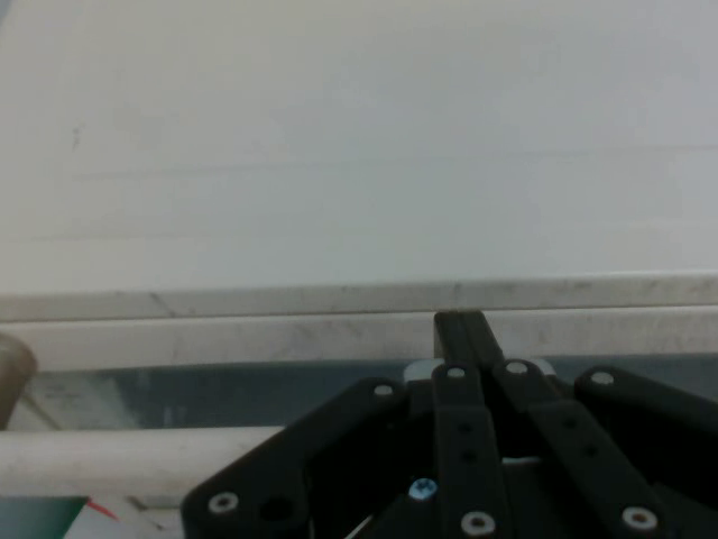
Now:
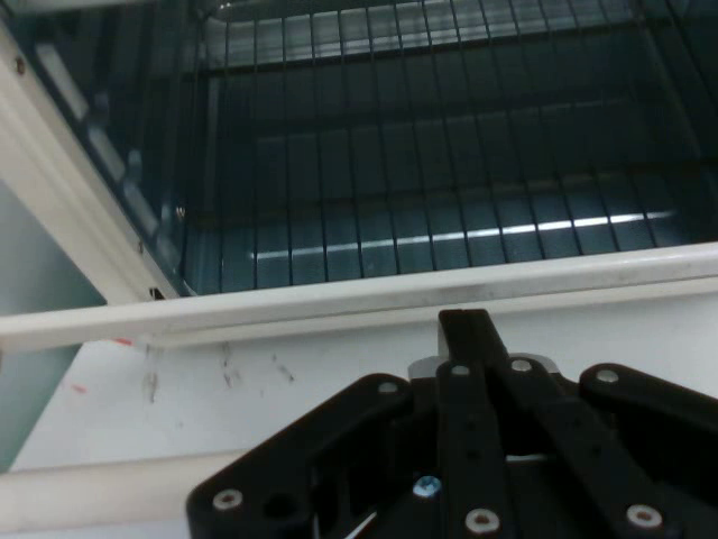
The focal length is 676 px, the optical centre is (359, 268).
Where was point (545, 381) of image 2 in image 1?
on the gripper
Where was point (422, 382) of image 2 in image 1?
on the gripper
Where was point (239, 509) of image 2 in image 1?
on the gripper
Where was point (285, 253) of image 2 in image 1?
hidden
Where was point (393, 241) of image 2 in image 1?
hidden
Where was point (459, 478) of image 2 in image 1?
on the gripper
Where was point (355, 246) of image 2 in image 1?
hidden
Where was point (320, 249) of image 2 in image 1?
hidden
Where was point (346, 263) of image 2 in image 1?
hidden
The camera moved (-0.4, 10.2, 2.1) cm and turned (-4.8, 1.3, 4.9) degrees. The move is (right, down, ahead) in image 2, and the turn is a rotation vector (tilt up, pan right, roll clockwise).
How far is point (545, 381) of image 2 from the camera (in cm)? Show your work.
Match in image 1: it moves with the camera, so can't triangulate
Depth: about 14.3 cm
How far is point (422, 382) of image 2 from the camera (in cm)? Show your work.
Match in image 1: it moves with the camera, so can't triangulate
Depth: about 15.3 cm
